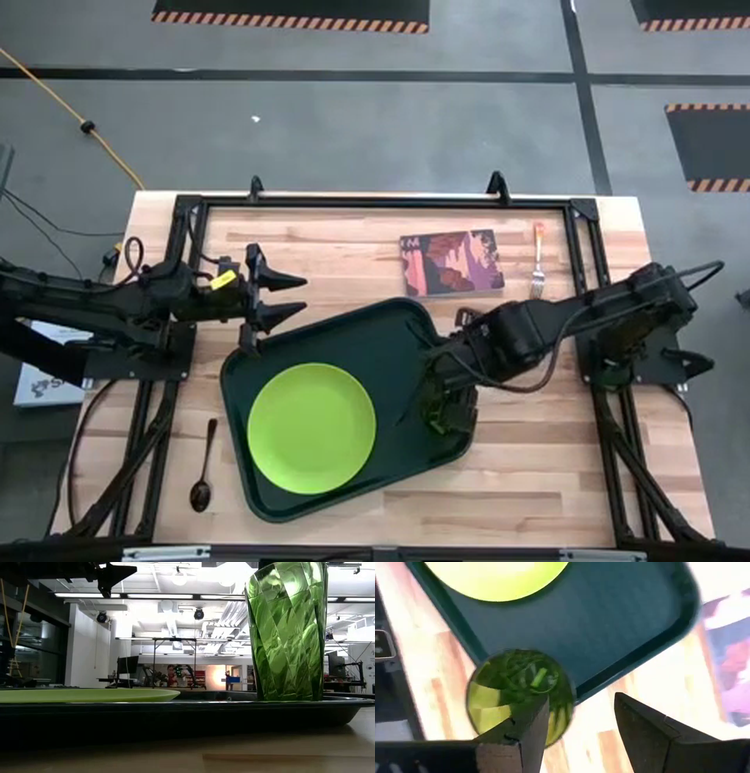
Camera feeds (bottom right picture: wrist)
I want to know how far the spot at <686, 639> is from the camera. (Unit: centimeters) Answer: 31.6
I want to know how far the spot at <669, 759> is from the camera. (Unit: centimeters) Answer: 6.0
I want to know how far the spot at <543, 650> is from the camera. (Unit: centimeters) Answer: 31.0
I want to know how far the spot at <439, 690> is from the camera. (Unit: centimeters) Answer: 31.0
